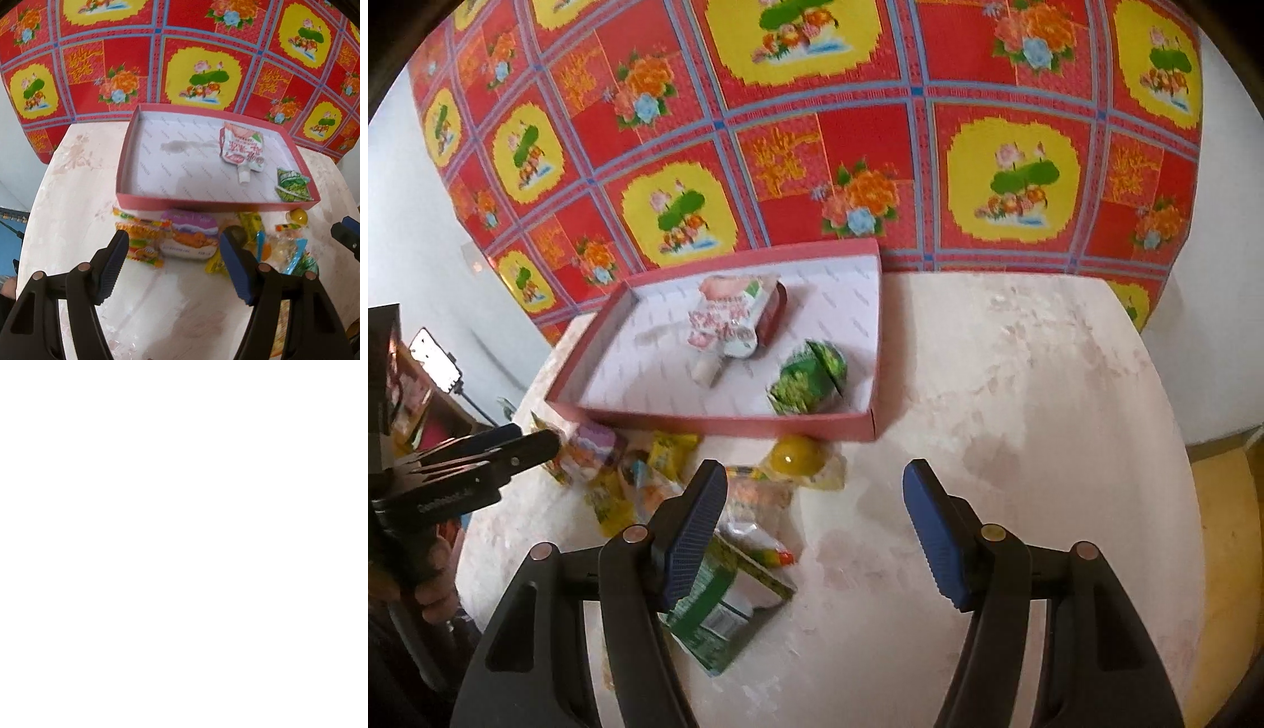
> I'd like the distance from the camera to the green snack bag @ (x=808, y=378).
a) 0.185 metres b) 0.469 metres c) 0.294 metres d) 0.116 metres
a
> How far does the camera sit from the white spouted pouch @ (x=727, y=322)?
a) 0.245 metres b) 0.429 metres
a
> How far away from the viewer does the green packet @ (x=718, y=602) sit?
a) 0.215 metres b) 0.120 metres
b
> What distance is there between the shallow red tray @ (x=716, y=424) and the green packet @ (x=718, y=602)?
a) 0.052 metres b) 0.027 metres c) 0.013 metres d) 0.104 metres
d
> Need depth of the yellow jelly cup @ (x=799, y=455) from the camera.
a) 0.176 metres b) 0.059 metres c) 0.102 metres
a
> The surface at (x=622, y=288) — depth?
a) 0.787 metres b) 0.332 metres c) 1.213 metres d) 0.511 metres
b
